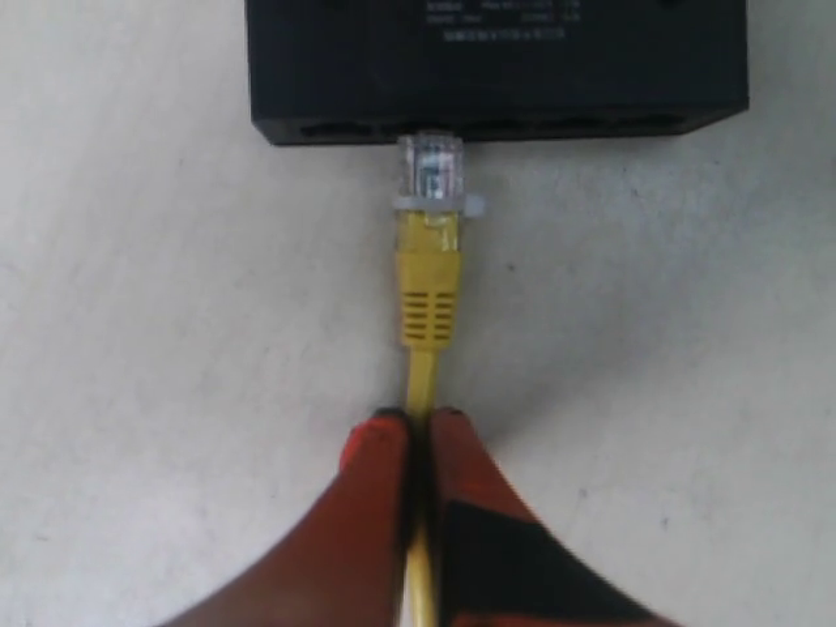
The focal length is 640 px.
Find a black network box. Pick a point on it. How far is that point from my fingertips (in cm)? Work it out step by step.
Where the fingertips would meet: pixel (424, 455), depth ≈ 12.0 cm
Black network box: pixel (344, 71), depth ≈ 10.3 cm
Forward = object depth − fingertip depth = 10.3 − 12.0 = -1.7 cm
Right of the fingertips ≈ -1.3 cm
Down from the fingertips ≈ -6.6 cm
Total distance = √(forward² + right² + down²) = √((-1.7)² + (-1.3)² + (-6.6)²) = 6.9 cm
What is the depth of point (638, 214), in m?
0.130
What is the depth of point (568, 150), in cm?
12.8
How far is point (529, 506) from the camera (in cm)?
13.0
